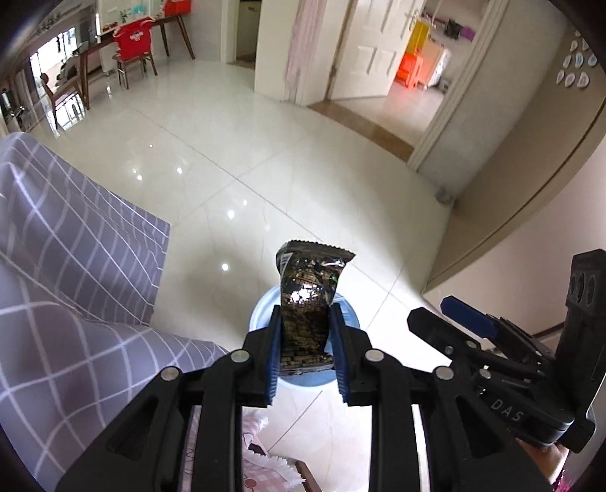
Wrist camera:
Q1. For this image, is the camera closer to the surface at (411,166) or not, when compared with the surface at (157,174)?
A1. No.

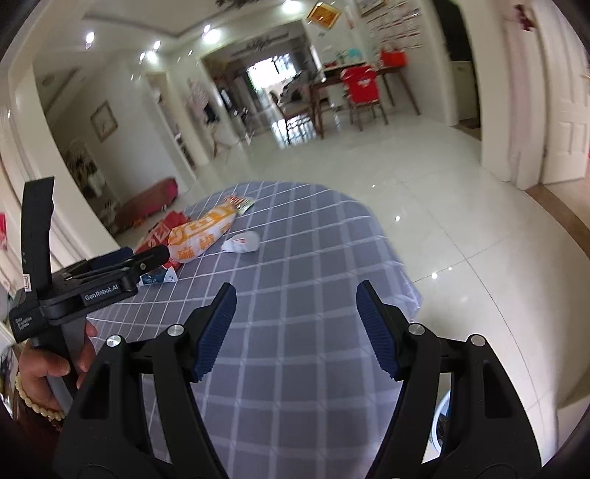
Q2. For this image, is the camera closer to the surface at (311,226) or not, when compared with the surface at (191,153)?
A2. Yes.

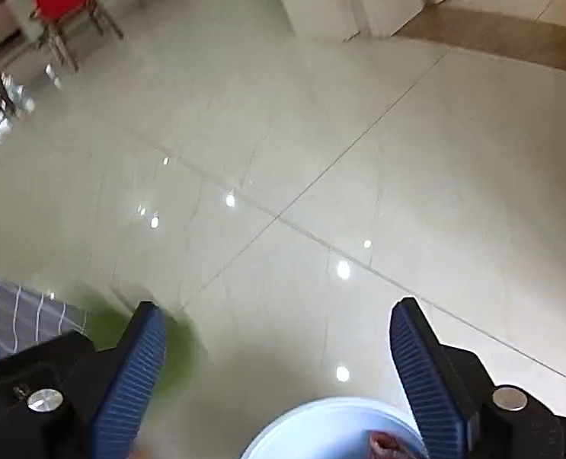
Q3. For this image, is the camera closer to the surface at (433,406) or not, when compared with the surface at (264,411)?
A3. Yes.

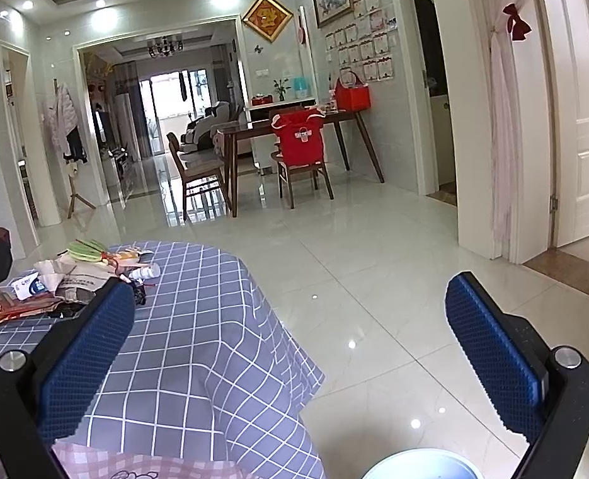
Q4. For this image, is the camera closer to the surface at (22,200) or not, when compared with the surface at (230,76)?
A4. Yes.

